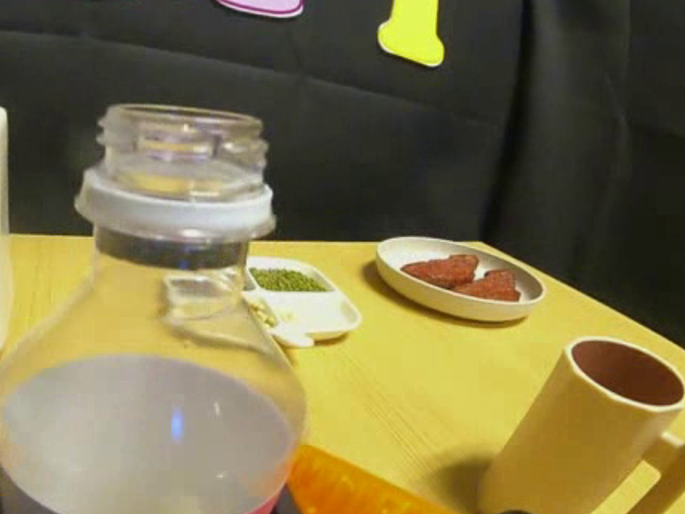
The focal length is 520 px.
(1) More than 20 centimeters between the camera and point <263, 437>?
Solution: Nope
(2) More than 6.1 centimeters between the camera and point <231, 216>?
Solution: Yep
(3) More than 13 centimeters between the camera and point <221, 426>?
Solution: Nope
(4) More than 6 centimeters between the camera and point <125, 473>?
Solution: Yep
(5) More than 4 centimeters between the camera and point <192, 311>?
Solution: Yep
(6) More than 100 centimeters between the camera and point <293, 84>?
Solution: Nope
